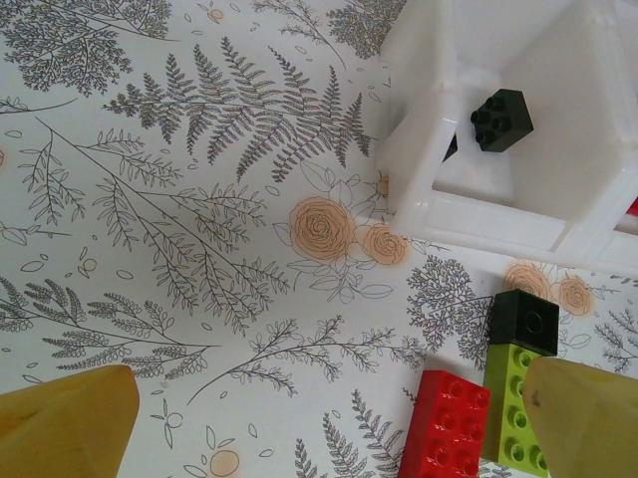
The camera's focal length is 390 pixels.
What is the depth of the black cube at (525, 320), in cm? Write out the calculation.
Physical size ≈ 3.2 cm
Opposite edges: (521, 346), (531, 295)
Size in pixels = sqrt((531 - 521)^2 + (346 - 295)^2) = 52 px
Distance = focal length * physical size / size in pixels = 390 * 3.2 / 52 = 24.0 cm
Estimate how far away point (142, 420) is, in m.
0.174
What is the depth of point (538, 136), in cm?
26.6
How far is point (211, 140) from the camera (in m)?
0.226
